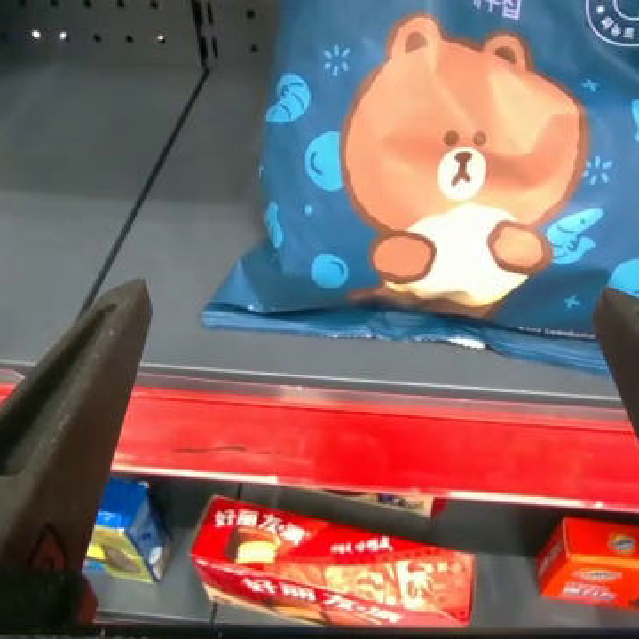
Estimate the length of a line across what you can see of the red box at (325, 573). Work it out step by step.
Actual size ≈ 21.9 cm
Endpoints: (193, 543), (470, 607)
Size in the image = √((470 - 193)² + (607 - 543)²) = 284 px
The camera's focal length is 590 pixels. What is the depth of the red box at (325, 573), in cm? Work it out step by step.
Depth = focal length · actual size / size in the image = 590 · 21.9 / 284 = 45.5 cm
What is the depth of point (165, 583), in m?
0.549
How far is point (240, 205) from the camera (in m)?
0.292
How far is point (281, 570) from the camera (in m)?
0.456
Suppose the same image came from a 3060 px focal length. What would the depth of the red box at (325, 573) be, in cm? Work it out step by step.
Depth = focal length · actual size / size in the image = 3060 · 21.9 / 284 = 236.0 cm
